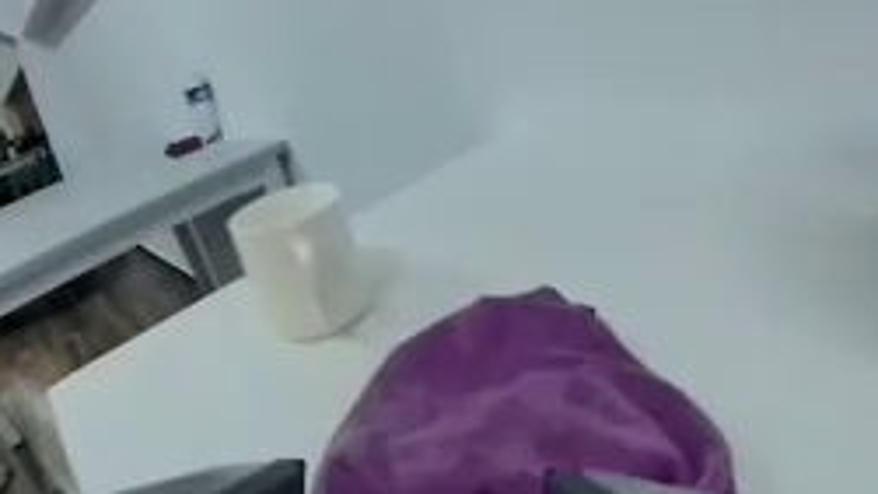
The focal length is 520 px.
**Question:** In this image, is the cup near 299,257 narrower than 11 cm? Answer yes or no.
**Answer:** Yes.

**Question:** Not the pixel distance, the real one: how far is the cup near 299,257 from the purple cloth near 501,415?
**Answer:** Approx. 0.165 m.

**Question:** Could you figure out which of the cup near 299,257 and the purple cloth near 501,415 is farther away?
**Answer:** The cup.

